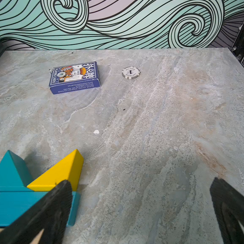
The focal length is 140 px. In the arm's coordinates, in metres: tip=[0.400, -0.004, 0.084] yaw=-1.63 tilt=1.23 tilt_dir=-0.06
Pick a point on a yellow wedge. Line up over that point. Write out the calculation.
Yellow wedge: pixel (62, 171)
Spot straight below the gripper: (138, 222)
Gap right in the picture ≈ -0.087 m
Gap up in the picture ≈ 0.039 m
Picture right, in the arm's axes = (cos(yaw), sin(yaw)) = (cos(-1.63), sin(-1.63)) = (-0.059, -0.998)
Picture up, in the arm's axes = (-sin(yaw), cos(yaw)) = (0.998, -0.059)
Move = gap right × picture right + gap up × picture up = -0.087 × (-0.059, -0.998) + 0.039 × (0.998, -0.059) = (0.044, 0.085) m
Target = tip + move = (0.400, -0.004) + (0.044, 0.085) = (0.444, 0.081) m
Length of the move = √(0.044² + 0.085²) = 0.096 m
Already lined up (within 0.02 m)? 0.096 ≥ 0.02, so no
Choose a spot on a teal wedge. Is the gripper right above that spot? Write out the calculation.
Teal wedge: pixel (8, 171)
Spot straight below the gripper: (138, 222)
Gap right in the picture ≈ -0.145 m
Gap up in the picture ≈ 0.036 m
Picture right, in the arm's axes = (cos(yaw), sin(yaw)) = (cos(-1.63), sin(-1.63)) = (-0.059, -0.998)
Picture up, in the arm's axes = (-sin(yaw), cos(yaw)) = (0.998, -0.059)
Move = gap right × picture right + gap up × picture up = -0.145 × (-0.059, -0.998) + 0.036 × (0.998, -0.059) = (0.044, 0.143) m
Target = tip + move = (0.400, -0.004) + (0.044, 0.143) = (0.444, 0.139) m
Length of the move = √(0.044² + 0.143²) = 0.150 m
Lined up (within 0.02 m)? 0.150 ≥ 0.02, so no
